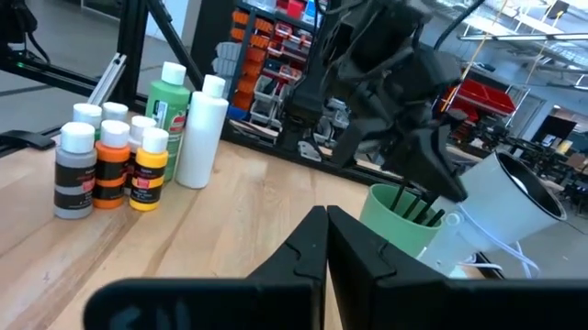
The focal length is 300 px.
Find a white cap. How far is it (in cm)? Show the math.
Position in the image: (76, 143)
Edges: (76, 153), (78, 122)
Size in pixels = sqrt((78 - 76)**2 + (153 - 122)**2) = 31 px
True size ~ 3.0 cm
Distance from the camera = focal length * true size / size in pixels = 300 * 3.0 / 31 = 29.0 cm
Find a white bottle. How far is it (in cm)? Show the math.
Position in the image: (207, 114)
Edges: (191, 187), (215, 76)
Size in pixels = sqrt((215 - 191)**2 + (187 - 76)**2) = 114 px
True size ~ 16.3 cm
Distance from the camera = focal length * true size / size in pixels = 300 * 16.3 / 114 = 42.9 cm
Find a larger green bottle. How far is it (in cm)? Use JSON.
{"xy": [168, 101], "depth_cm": 37.8}
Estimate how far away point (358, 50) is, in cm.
32.6
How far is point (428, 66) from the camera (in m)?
0.281
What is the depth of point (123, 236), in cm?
31.7
